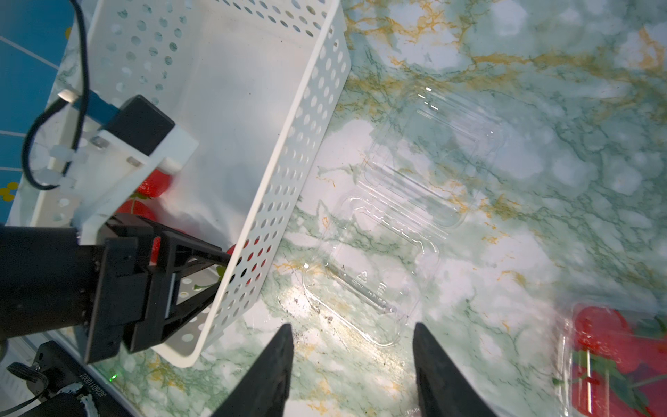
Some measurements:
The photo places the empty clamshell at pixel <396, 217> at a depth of 233mm.
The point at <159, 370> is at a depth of 298mm.
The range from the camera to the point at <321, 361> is 251mm.
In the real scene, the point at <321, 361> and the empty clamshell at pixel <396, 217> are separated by 167mm, point to point.
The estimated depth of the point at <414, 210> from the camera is 230mm.
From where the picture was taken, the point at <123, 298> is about 138mm away.
